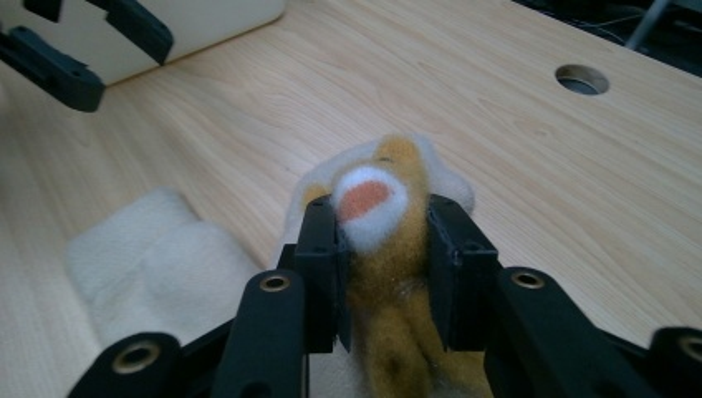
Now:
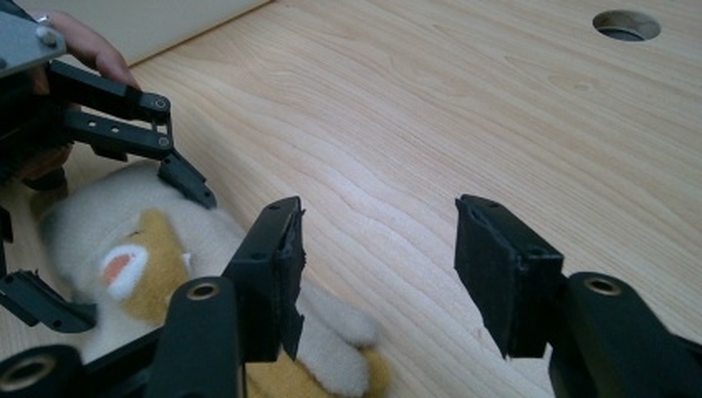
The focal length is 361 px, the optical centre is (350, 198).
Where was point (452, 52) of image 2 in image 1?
[433, 90]
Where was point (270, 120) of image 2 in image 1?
[266, 142]
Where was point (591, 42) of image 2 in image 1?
[552, 92]
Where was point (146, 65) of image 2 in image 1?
[147, 77]
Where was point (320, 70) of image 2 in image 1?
[313, 97]
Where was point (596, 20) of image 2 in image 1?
[558, 71]
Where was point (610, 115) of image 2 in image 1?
[562, 160]
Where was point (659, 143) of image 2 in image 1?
[599, 189]
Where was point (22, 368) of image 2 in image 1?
on the gripper
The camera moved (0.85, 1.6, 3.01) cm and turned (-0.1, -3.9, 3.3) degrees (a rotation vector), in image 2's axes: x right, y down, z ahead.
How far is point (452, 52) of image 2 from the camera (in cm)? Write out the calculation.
Match in image 1: (433, 90)
Lens distortion: small
With the camera's turn undone = (433, 90) rotated by (0.1, 3.9, -3.3) degrees = (453, 82)
Shift in y = 82 - 52 = 30 px
Pixels from centre = 82 - 198 = -116 px
Depth = (focal length * move down - pixels from centre * move ahead) / shift = (361 * 1.6 - (-116) * 3.01) / 30 = (577.6 - (-349.16)) / 30 = 926.76 / 30 = 30.9 cm
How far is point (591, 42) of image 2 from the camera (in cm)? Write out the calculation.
Match in image 1: (552, 92)
Lens distortion: small
With the camera's turn undone = (552, 92) rotated by (0.1, 3.9, -3.3) degrees = (579, 74)
Shift in y = 74 - 42 = 32 px
Pixels from centre = 74 - 198 = -124 px
Depth = (focal length * move down - pixels from centre * move ahead) / shift = (361 * 1.6 - (-124) * 3.01) / 32 = (577.6 - (-373.24)) / 32 = 950.84 / 32 = 29.7 cm
